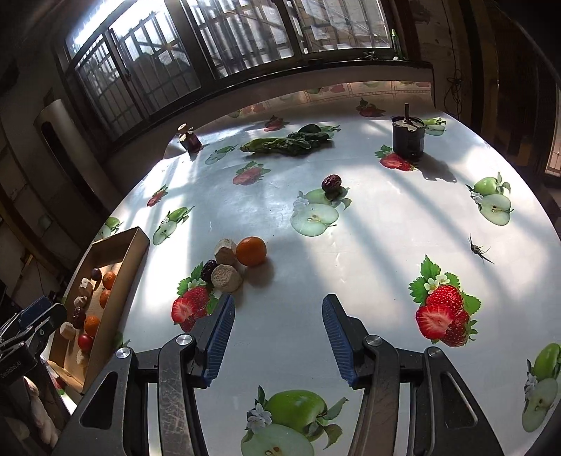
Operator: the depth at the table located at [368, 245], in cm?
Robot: 21.4 cm, roughly.
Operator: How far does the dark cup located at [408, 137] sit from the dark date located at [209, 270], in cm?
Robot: About 34.9 cm.
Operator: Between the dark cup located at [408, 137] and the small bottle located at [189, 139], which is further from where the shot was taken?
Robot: Looks like the small bottle.
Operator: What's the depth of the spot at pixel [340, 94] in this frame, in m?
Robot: Its depth is about 0.469 m.
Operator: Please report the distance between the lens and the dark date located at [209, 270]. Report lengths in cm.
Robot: Roughly 23.5 cm from the viewpoint.
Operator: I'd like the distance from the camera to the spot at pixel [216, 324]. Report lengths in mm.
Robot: The camera is 85 mm from the spot at pixel [216, 324].
